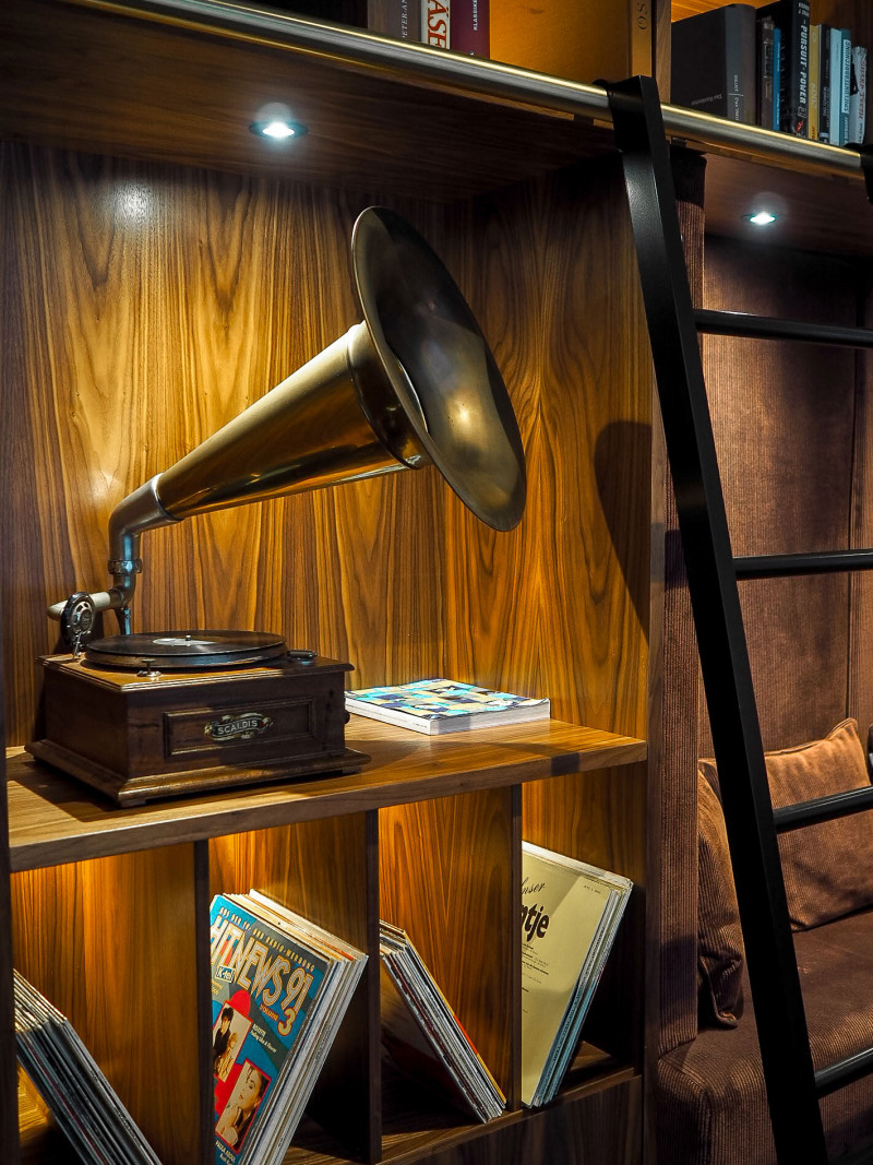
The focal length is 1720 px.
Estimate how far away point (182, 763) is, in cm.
201.2
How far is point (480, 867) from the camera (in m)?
2.284
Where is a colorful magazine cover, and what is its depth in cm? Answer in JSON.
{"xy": [443, 705], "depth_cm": 241.5}
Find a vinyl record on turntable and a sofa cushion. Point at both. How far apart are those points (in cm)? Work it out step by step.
Vinyl record on turntable: at (186, 649), depth ≈ 207.5 cm
Sofa cushion: at (716, 915), depth ≈ 253.1 cm
Difference in the image plane ≈ 82.1 cm
Depth difference = 253.1 - 207.5 = 45.6 cm
Total distance = √(difference in the image plane² + depth difference²) = √(82.1² + 45.6²) = 93.9 cm
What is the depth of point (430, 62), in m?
1.924
